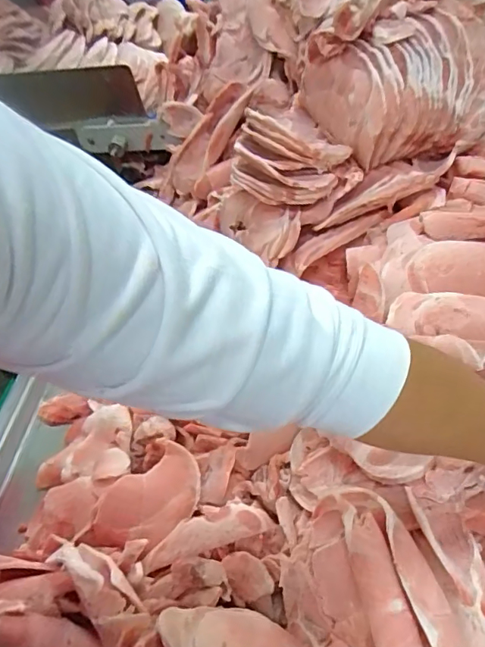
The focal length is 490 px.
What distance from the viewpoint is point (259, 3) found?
971 mm

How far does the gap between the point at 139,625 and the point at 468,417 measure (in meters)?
0.34

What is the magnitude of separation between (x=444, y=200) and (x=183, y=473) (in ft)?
1.60

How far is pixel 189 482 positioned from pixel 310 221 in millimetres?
404

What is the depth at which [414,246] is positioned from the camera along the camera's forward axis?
623mm

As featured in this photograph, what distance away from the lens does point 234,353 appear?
28.5cm

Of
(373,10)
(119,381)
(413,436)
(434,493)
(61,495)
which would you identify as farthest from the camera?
(373,10)

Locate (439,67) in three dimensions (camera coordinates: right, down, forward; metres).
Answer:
(0.272, -0.347, 0.679)

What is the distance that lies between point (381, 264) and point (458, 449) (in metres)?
0.33

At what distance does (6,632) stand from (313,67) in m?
0.79

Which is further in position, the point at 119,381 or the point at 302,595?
the point at 302,595

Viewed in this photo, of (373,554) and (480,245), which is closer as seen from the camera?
(373,554)

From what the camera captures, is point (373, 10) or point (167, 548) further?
point (373, 10)

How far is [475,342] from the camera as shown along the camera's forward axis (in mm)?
539

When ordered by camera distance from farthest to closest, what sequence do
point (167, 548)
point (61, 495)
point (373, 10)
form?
point (373, 10) > point (61, 495) > point (167, 548)

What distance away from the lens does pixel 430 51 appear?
688mm

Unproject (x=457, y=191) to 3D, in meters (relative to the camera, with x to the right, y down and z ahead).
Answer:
(0.293, -0.177, 0.652)

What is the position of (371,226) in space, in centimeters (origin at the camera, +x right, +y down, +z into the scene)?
(19.1, -13.7, 71.5)

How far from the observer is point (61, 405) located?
73.7cm

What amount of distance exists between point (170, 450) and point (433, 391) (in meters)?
0.33

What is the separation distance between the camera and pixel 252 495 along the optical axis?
548 mm

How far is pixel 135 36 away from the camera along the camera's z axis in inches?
48.87

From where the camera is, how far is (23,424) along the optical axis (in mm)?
746
